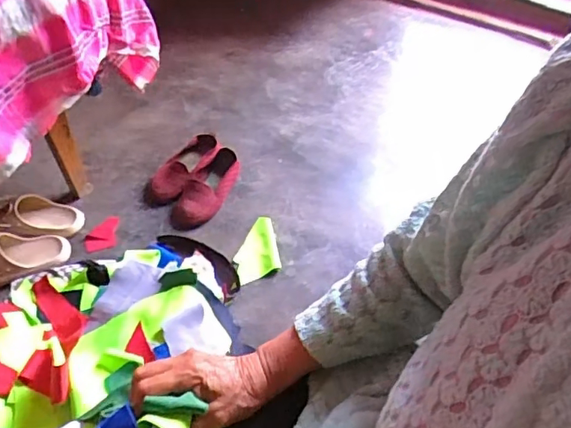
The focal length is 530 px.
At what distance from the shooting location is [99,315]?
3.069 feet

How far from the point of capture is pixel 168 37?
1535mm

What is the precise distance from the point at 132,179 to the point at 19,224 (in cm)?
26.8

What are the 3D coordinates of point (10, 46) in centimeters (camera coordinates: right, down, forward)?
(-39.7, -24.2, 75.4)

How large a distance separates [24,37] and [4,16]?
4.2 cm

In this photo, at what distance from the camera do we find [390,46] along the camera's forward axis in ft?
5.320

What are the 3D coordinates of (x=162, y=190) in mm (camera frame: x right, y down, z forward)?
(-281, -54, 1199)

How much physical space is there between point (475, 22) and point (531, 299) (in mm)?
1638

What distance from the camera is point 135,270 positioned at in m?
0.991

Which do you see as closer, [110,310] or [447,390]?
[447,390]

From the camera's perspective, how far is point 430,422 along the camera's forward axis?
0.278 metres

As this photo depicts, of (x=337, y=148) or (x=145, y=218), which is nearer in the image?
(x=145, y=218)

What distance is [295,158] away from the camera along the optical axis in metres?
1.308

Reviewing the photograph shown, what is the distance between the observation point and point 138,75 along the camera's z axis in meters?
1.107

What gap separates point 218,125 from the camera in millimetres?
1413

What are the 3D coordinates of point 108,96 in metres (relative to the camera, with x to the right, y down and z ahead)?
(-0.468, -0.309, 1.384)

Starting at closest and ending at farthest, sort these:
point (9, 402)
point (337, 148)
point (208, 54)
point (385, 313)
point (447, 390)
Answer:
1. point (447, 390)
2. point (385, 313)
3. point (9, 402)
4. point (337, 148)
5. point (208, 54)

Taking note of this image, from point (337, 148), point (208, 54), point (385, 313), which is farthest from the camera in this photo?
point (208, 54)

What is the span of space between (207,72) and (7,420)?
1026 mm

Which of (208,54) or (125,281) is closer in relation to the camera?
(125,281)

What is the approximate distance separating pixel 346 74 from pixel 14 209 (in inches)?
36.98

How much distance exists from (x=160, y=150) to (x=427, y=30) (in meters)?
0.935

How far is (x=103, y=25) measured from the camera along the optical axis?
887 millimetres
